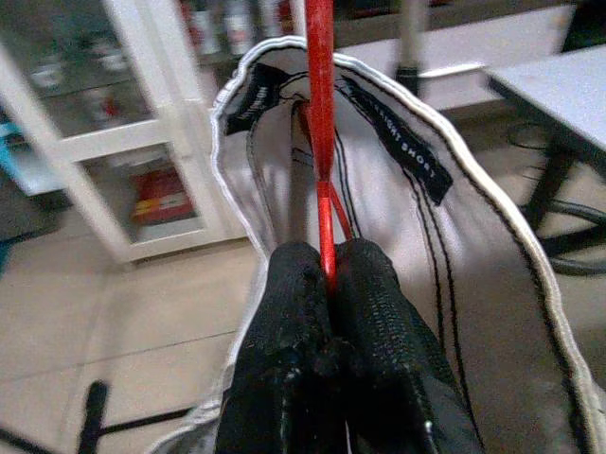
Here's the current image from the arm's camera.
Pixel <364, 220> is at a depth of 13.7 centimetres.
Pixel <556, 21> is at a depth of 87.8 centimetres.
The image puts pixel <183, 365> at a depth of 90.3 centimetres.
The distance from the camera to pixel <371, 258> is 7.8 centimetres.
